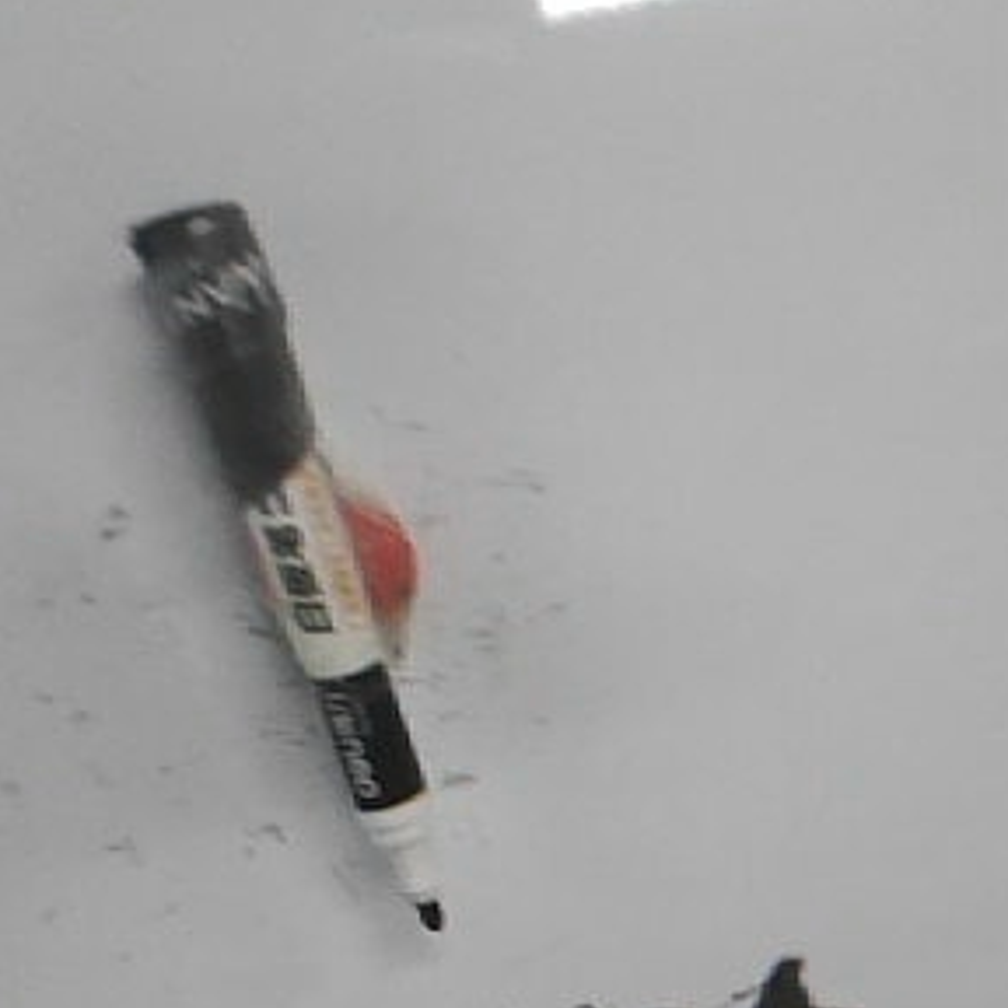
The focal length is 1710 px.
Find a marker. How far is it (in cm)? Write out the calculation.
Pixel: (211, 288)
Edge pixels: (181, 211), (429, 839)
Size in pixels = sqrt((429 - 181)**2 + (839 - 211)**2) = 675 px
True size ~ 12.1 cm
Distance from the camera = focal length * true size / size in pixels = 1710 * 12.1 / 675 = 30.7 cm
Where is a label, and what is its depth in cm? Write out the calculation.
Pixel: (306, 551)
Edge pixels: (282, 484), (345, 673)
Size in pixels = sqrt((345 - 282)**2 + (673 - 484)**2) = 199 px
True size ~ 3.6 cm
Distance from the camera = focal length * true size / size in pixels = 1710 * 3.6 / 199 = 30.9 cm
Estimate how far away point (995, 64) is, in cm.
32.0
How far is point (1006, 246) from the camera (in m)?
0.333
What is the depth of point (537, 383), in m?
0.329
